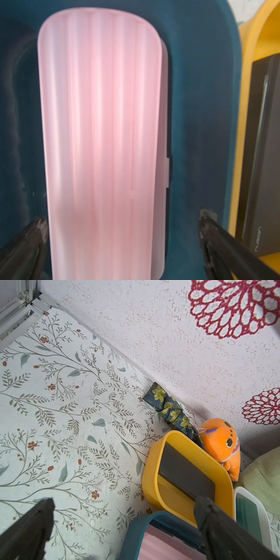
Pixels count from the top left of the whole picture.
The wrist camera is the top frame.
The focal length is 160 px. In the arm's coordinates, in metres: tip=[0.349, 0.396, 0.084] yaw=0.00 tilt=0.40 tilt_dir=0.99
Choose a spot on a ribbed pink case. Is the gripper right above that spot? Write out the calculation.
Ribbed pink case: pixel (102, 135)
Going straight down, the gripper lands at: (119, 211)
Gap right in the picture ≈ -0.011 m
Gap up in the picture ≈ 0.050 m
Picture right, in the arm's axes = (cos(yaw), sin(yaw)) = (cos(0.00), sin(0.00)) = (1.000, 0.000)
Picture up, in the arm's axes = (-sin(yaw), cos(yaw)) = (0.000, 1.000)
Move = gap right · picture right + gap up · picture up = -0.011 · (1.000, 0.000) + 0.050 · (0.000, 1.000) = (-0.011, 0.050) m
Target = tip + move = (0.349, 0.396) + (-0.011, 0.050) = (0.338, 0.446) m
Length of the move = √((-0.011)² + 0.050²) = 0.051 m
Lined up (within 0.02 m)? 0.051 ≥ 0.02, so no
